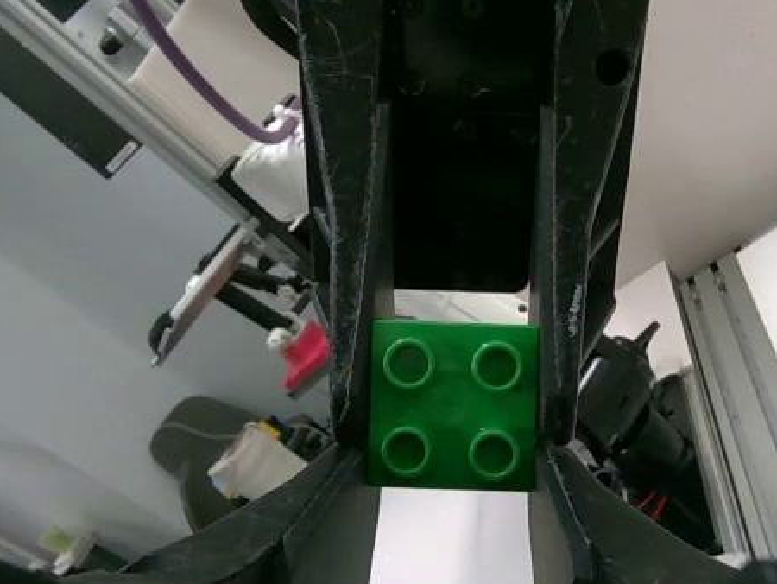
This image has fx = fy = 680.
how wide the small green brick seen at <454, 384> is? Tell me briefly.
Something like 3.1 cm.
